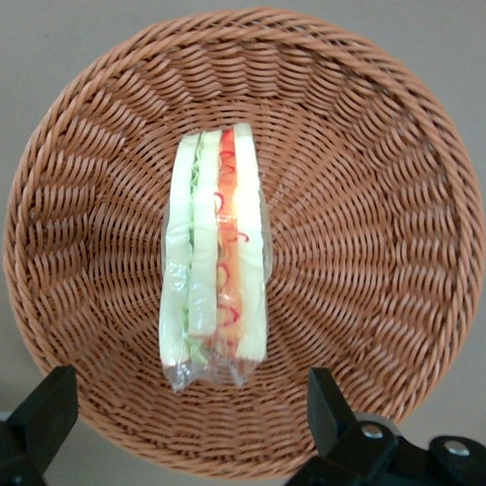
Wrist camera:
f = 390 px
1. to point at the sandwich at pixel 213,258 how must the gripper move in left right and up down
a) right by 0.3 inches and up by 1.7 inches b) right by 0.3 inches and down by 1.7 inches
a
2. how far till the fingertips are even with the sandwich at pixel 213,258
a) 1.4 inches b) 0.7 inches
a
